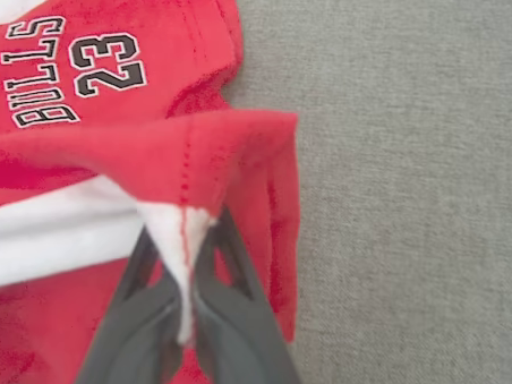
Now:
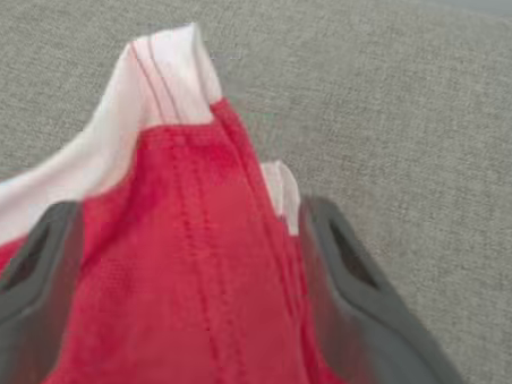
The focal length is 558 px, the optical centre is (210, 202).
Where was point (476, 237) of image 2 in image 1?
out of view
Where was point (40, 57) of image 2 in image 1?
out of view
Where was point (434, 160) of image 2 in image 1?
out of view
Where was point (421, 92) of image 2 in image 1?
out of view
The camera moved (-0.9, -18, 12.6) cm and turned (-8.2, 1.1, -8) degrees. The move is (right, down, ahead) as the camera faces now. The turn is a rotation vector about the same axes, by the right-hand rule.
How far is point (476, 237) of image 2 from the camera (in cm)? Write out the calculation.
Match in image 1: out of view, so can't triangulate
Depth ≈ 15.1 cm
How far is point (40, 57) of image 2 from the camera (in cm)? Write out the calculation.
Match in image 1: out of view, so can't triangulate
Depth ≈ 19.1 cm
